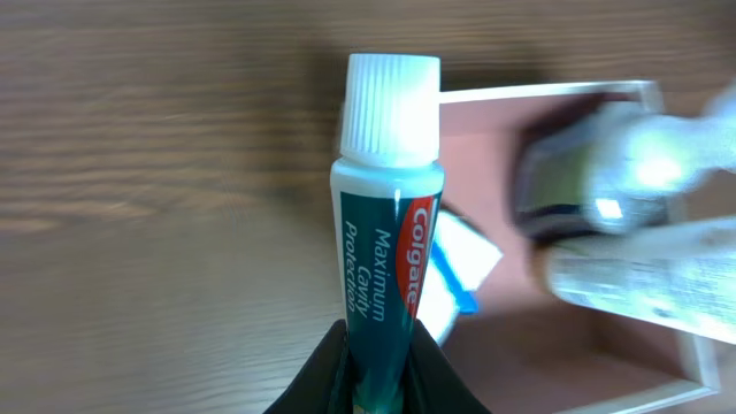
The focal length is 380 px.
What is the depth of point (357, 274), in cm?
6.3
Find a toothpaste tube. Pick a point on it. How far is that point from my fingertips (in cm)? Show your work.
Where the fingertips would meet: pixel (366, 340), depth ≈ 9.5 cm
Toothpaste tube: pixel (385, 230), depth ≈ 5.8 cm
Ahead = object depth − fingertip depth = 5.8 − 9.5 = -3.7 cm
Right of the fingertips ≈ 0.3 cm
Down from the fingertips ≈ -3.0 cm
Straight-line distance = √(ahead² + right² + down²) = √((-3.7)² + 0.3² + (-3.0)²) = 4.8 cm
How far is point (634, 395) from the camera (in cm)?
21.9
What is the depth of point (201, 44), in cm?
28.3
